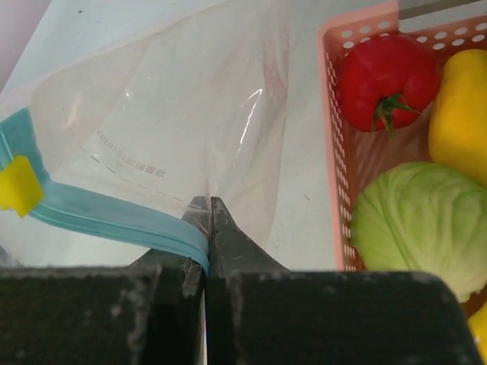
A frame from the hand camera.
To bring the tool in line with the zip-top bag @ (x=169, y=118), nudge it left.
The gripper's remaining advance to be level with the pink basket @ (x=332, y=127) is 12.4 cm.
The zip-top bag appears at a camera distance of 43.7 cm.
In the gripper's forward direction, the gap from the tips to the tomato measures 15.2 cm.
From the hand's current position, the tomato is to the right.
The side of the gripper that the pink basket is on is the right.
